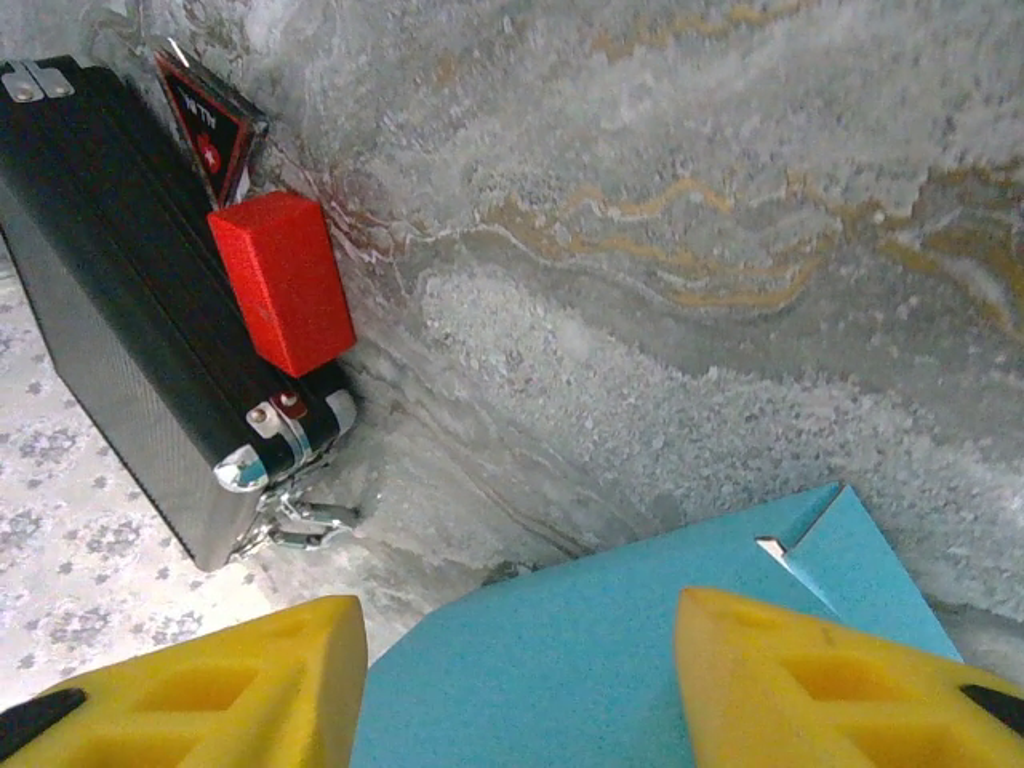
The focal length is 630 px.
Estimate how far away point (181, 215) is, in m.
0.26
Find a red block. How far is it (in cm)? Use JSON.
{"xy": [272, 239], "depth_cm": 21.1}
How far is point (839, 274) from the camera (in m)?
0.11
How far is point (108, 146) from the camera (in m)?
0.26
